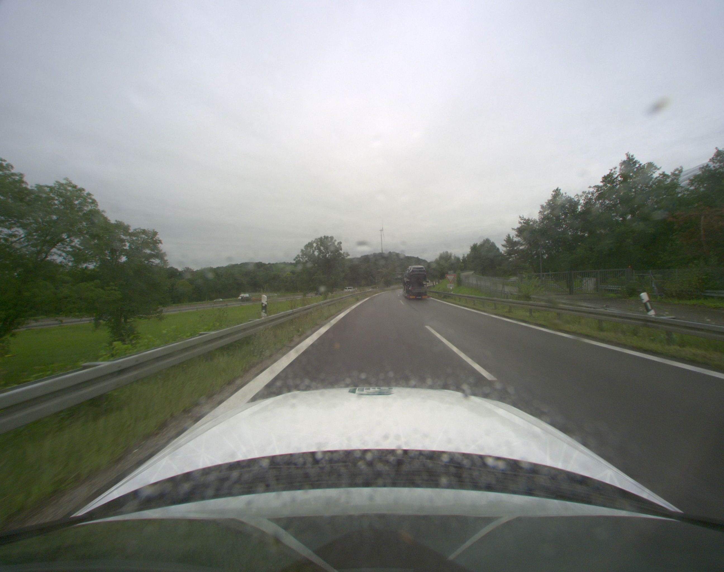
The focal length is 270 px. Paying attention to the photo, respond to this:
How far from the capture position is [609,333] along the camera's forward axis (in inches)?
317

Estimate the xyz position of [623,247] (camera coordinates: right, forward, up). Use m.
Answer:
(27.06, 28.63, 3.87)

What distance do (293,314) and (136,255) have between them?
2993cm

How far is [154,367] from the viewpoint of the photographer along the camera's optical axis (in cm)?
349

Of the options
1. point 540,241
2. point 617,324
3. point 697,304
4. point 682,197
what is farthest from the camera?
point 540,241

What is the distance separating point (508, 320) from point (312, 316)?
8552 mm

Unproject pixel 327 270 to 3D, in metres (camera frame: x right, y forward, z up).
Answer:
(-8.04, 54.91, 2.81)

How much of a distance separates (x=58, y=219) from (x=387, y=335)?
85.3 feet

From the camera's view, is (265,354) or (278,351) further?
(278,351)

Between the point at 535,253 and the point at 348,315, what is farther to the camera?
the point at 535,253

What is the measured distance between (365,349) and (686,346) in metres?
7.76

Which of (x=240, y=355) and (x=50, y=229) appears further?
(x=50, y=229)

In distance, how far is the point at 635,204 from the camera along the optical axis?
1113 inches

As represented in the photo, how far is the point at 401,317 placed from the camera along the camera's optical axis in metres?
13.2

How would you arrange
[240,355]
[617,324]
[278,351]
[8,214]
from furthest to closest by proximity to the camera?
[8,214] → [617,324] → [278,351] → [240,355]

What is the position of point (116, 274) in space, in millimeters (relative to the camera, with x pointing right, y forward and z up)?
(-25586, 27653, 984)

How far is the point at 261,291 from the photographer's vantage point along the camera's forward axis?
26.4 feet

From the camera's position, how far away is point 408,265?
109 ft

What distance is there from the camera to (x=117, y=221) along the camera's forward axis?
2819 cm

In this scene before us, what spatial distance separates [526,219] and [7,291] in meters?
57.3

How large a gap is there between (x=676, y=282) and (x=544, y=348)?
17.7m

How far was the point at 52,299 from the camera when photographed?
61.3ft

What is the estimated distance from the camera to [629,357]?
18.8 ft
